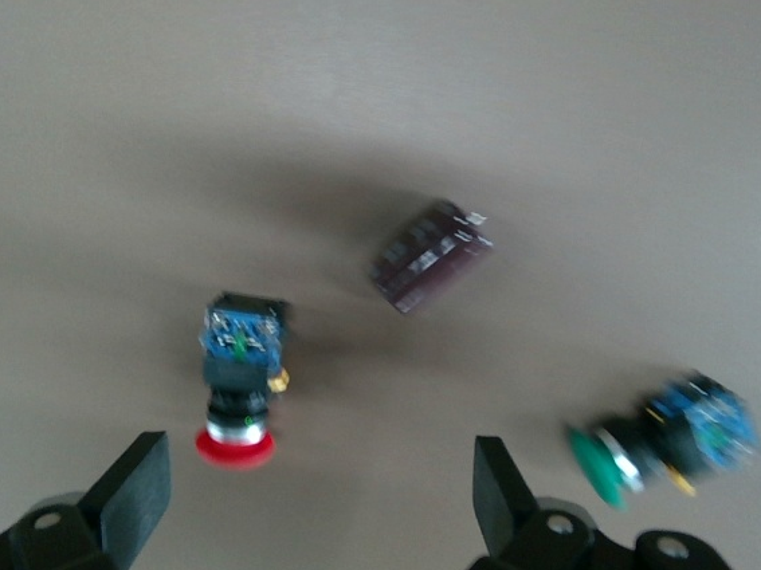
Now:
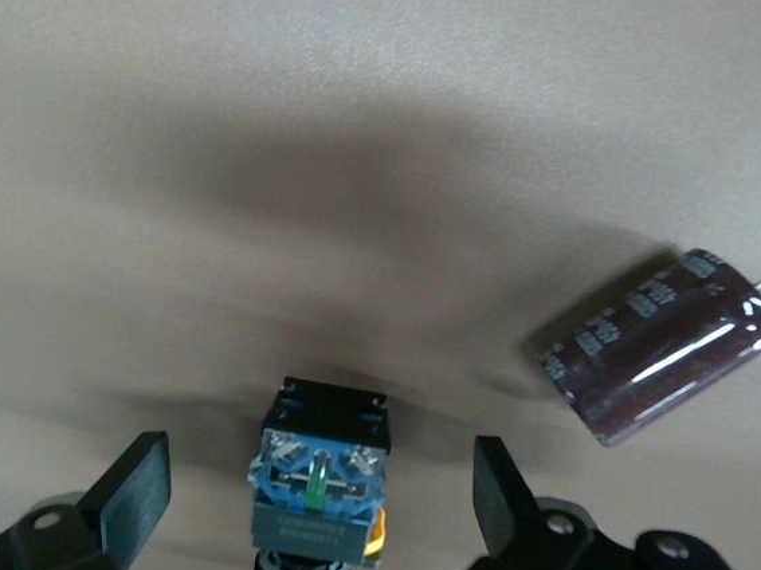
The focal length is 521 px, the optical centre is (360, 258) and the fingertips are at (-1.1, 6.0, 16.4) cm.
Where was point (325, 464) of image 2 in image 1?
[245, 332]
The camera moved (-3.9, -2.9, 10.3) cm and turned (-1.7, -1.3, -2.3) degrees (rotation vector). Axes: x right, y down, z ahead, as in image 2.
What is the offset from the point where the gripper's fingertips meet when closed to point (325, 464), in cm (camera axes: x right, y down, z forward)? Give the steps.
In image 1: (245, 332)
Lens distortion: small
Corrected for the turn = (245, 332) rotated by (1.7, 1.3, 2.3) degrees = (255, 312)
Disparity in y = 312 - 464 = -152 px
Pixels from centre = 312 - 258 = 54 px
Depth = (focal length * move down - pixels from centre * move ahead) / disparity = (521 * (-2.9) - 54 * 10.3) / (-152) = (-1510.9 - 556.2) / (-152) = -2067.1 / (-152) = 13.6 cm
Right of the camera = (x - centre x) * depth / focal length = (325 - 360) * 13.6 / 521 = -0.9 cm
Down from the camera = (y - centre y) * depth / focal length = (464 - 258) * 13.6 / 521 = 5.4 cm
Offset = (right, down, depth) - fingertips = (-0.9, 5.4, 13.6) - (-1.1, 6.0, 16.4) = (0.2, -0.6, -2.8) cm
Between the fingers? maybe
